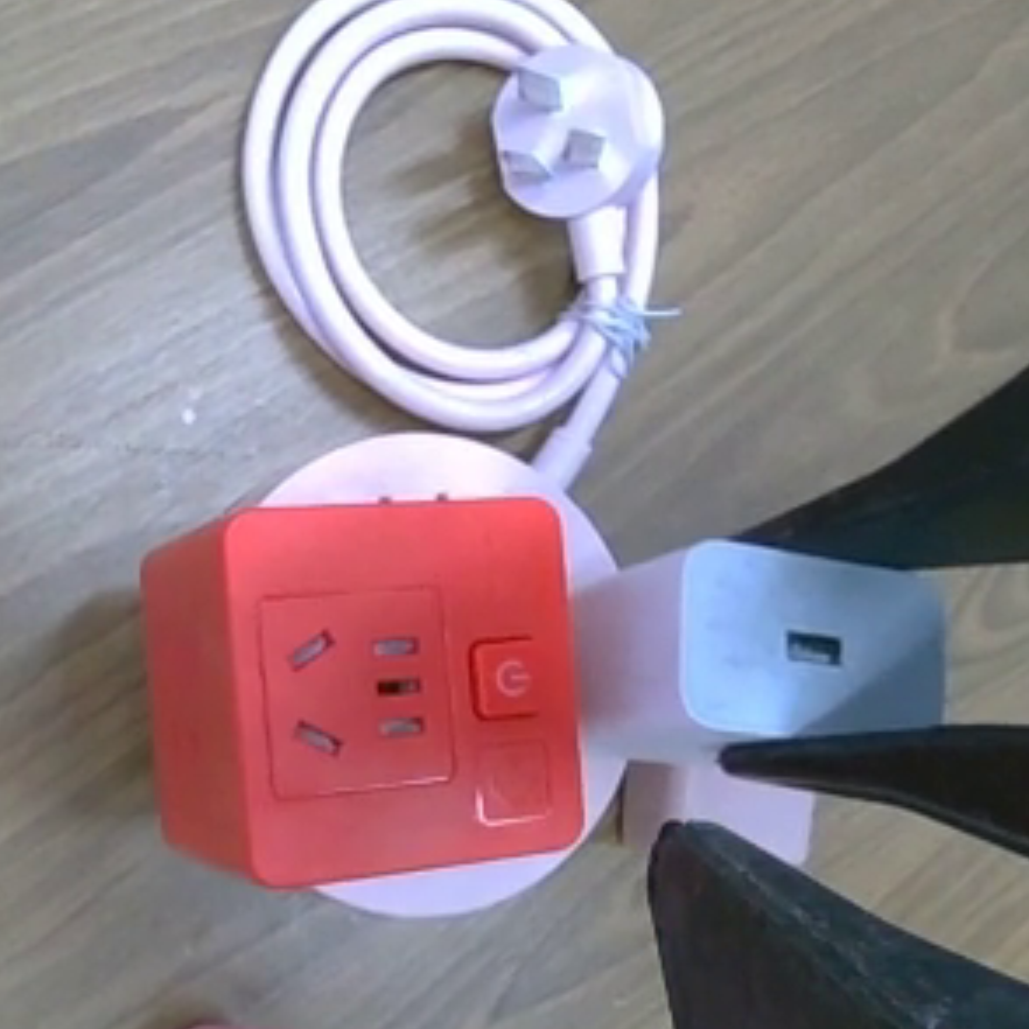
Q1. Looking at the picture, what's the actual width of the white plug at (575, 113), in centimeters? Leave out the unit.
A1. 3.7

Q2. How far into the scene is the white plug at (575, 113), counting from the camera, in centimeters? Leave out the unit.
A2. 29.6

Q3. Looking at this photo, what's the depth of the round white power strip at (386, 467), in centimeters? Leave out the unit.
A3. 28.0

